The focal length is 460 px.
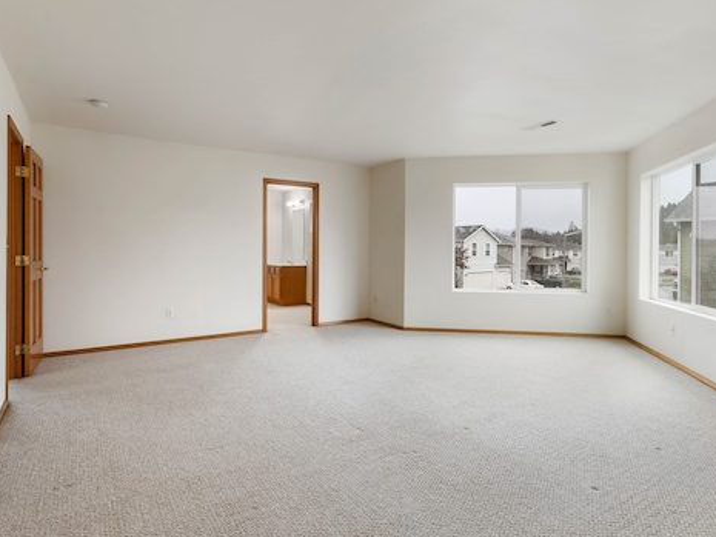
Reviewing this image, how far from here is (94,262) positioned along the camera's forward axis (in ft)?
16.6

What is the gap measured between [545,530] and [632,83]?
10.0 ft

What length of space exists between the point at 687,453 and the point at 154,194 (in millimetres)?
5398

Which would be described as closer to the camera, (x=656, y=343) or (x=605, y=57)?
(x=605, y=57)

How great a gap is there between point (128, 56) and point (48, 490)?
8.24ft

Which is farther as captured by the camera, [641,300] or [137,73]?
[641,300]

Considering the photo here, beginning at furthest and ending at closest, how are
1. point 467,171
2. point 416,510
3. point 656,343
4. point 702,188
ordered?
1. point 467,171
2. point 656,343
3. point 702,188
4. point 416,510

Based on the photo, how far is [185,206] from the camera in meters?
5.54

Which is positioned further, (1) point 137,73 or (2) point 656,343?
(2) point 656,343

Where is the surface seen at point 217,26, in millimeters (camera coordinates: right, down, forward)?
(-780, -1365, 2588)

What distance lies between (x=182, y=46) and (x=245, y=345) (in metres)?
3.39

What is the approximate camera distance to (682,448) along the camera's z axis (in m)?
2.57

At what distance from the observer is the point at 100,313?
16.8ft

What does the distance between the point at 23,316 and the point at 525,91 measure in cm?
455

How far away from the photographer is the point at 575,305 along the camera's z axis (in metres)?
5.67

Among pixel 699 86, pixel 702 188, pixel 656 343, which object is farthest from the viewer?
pixel 656 343

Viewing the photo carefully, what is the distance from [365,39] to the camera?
2653mm

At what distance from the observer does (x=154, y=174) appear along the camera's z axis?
534 cm

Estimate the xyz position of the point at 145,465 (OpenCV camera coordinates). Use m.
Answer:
(-1.10, 1.03, 2.53)

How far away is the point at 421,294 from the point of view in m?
6.18

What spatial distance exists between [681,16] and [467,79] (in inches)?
52.2

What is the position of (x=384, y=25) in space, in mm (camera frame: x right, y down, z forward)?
(150, -1349, 2475)

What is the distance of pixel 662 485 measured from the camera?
216 cm
